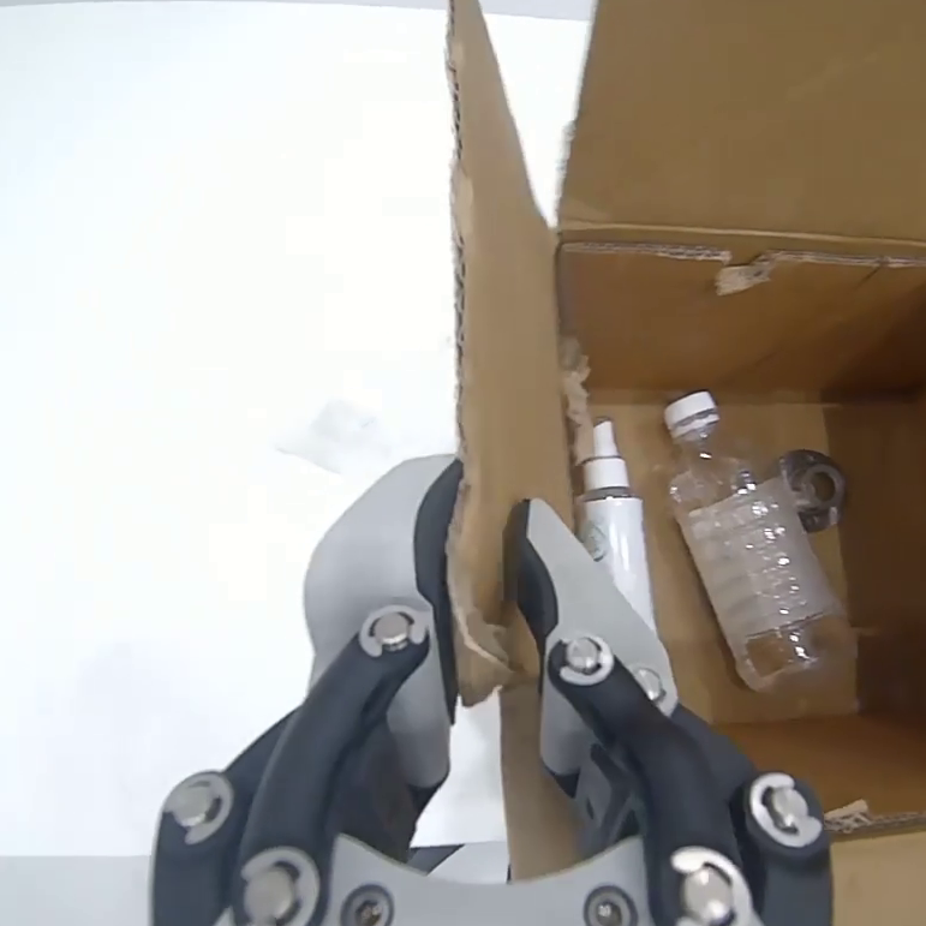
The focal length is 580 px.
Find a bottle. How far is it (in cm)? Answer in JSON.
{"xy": [781, 616], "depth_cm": 32.2}
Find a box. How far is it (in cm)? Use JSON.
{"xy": [892, 141], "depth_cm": 20.0}
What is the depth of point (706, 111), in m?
0.189
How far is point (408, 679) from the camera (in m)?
0.086
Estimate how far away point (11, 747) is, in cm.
32.0
